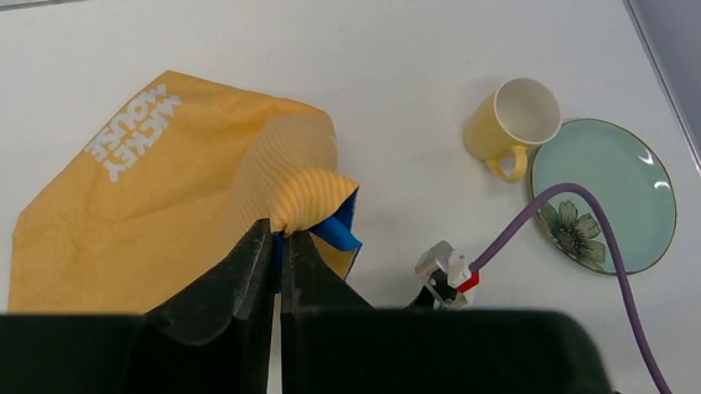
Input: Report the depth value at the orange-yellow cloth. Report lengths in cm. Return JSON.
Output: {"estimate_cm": 56.3}
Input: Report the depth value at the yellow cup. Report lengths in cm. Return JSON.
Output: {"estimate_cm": 57.1}
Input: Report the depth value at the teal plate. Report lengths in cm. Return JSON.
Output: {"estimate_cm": 62.9}
